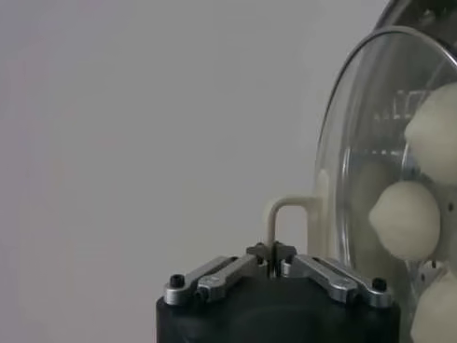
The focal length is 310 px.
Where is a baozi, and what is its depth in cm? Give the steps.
Location: (406, 218)
Edge pixels: (381, 193), (435, 247)
Size in the image = √((435 − 381)² + (247 − 193)²) = 76 px
Physical size ≈ 6.6 cm
Distance = focal length × physical size ÷ size in the image = 310 × 6.6 ÷ 76 = 26.9 cm
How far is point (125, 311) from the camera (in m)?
0.52
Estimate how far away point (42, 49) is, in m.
0.49
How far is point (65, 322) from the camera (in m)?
0.52
